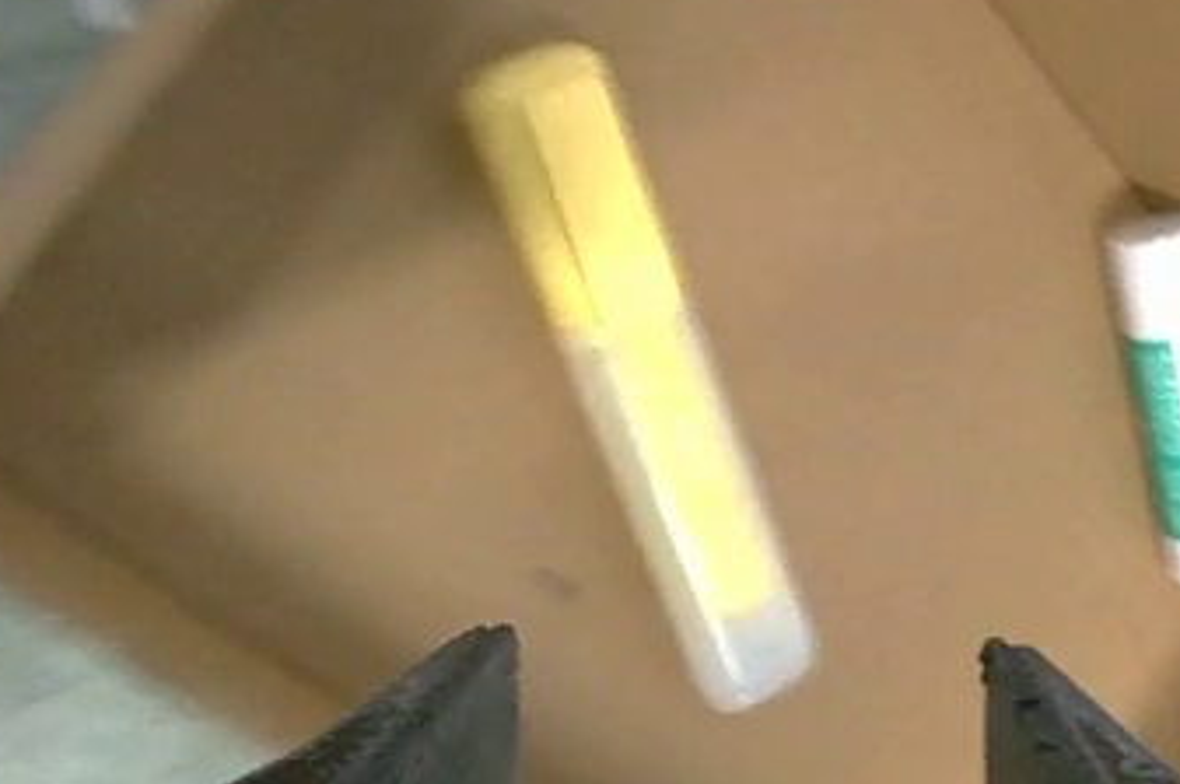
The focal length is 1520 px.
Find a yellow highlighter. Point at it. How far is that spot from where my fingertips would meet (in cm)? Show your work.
Where the fingertips would meet: pixel (749, 667), depth ≈ 14.9 cm
Yellow highlighter: pixel (540, 103), depth ≈ 23.0 cm
Ahead = object depth − fingertip depth = 23.0 − 14.9 = 8.1 cm
Right of the fingertips ≈ -3.5 cm
Down from the fingertips ≈ -7.6 cm
Distance = √(ahead² + right² + down²) = √(8.1² + (-3.5)² + (-7.6)²) = 11.6 cm
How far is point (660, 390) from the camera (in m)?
0.251
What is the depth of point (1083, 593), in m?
0.332
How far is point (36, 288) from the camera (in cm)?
21.2
